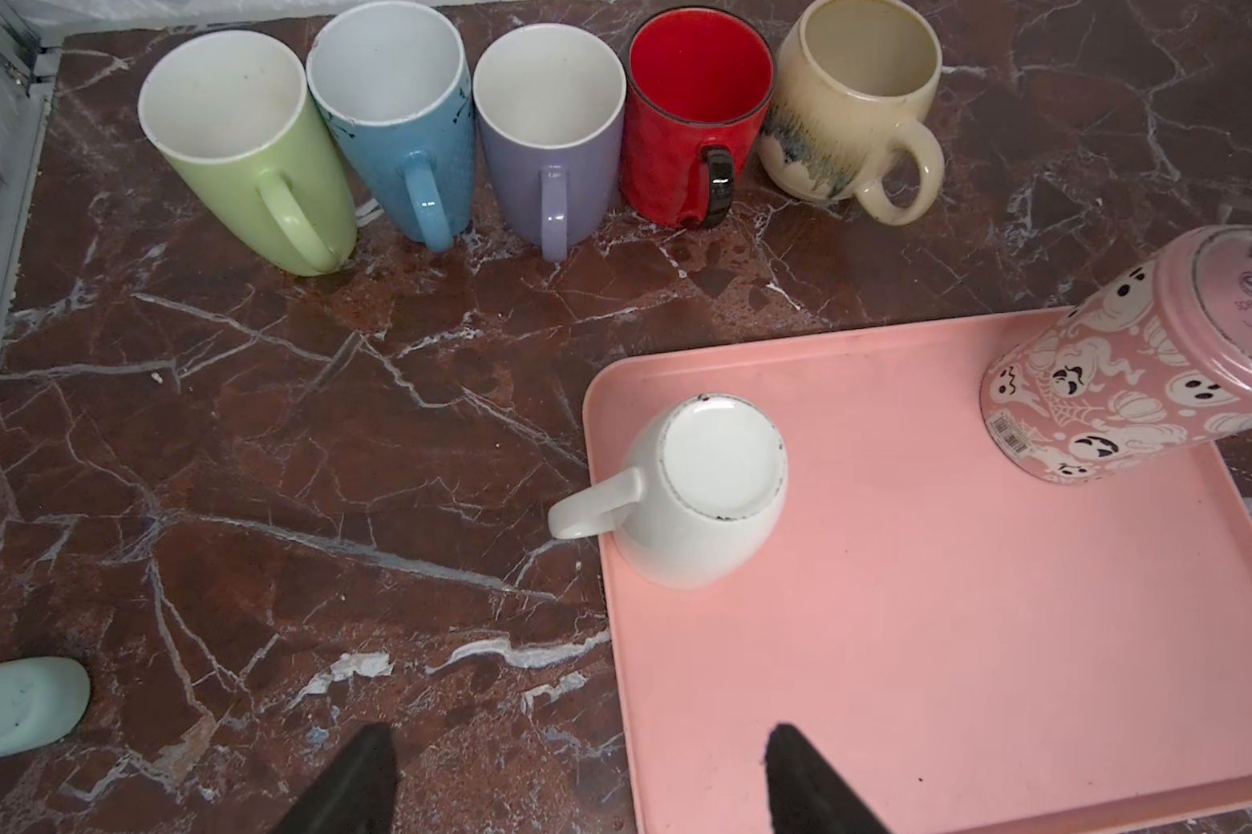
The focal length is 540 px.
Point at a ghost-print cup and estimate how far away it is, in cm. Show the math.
Location: (1213, 344)
Edge pixels: (1139, 266), (1197, 442)
Span in the image = sqrt((1197 - 1139)**2 + (442 - 266)**2) = 185 px
True span ~ 8.2 cm
Depth = focal length * true span / span in the image = 540 * 8.2 / 185 = 23.9 cm
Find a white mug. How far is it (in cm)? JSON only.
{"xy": [689, 508], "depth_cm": 21.1}
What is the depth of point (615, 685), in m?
0.290
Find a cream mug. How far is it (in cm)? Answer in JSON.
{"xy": [860, 57], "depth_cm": 35.2}
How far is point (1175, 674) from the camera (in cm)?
29.7
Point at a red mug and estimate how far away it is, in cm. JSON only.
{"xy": [699, 60], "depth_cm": 34.3}
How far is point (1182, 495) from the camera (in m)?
0.329
